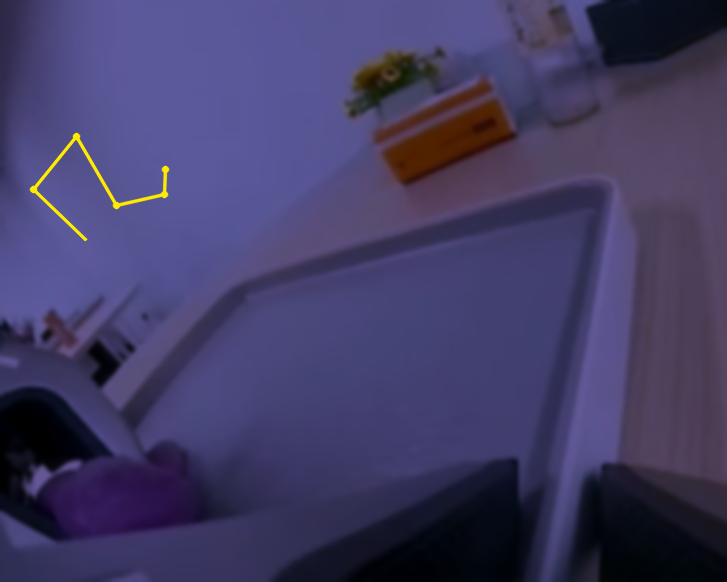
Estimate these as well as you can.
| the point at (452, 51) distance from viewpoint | 84.2 centimetres. |
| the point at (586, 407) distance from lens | 10.6 centimetres. |
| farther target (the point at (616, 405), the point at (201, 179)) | The point at (201, 179). |
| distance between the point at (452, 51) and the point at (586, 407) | 92.9 centimetres. |
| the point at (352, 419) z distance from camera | 18.3 centimetres. |
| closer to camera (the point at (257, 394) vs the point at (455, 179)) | The point at (257, 394). |
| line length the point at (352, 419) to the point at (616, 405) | 10.8 centimetres. |
